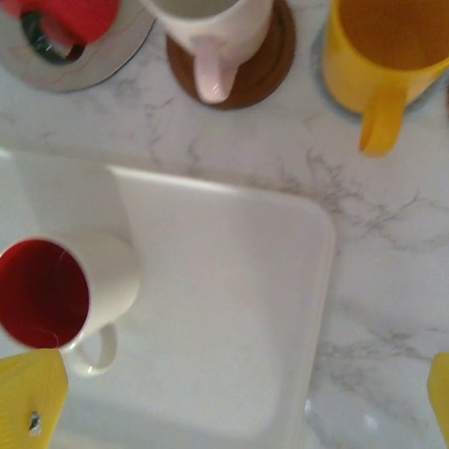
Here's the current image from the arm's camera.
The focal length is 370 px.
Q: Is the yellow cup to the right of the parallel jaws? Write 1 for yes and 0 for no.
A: 1
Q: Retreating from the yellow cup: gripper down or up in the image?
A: down
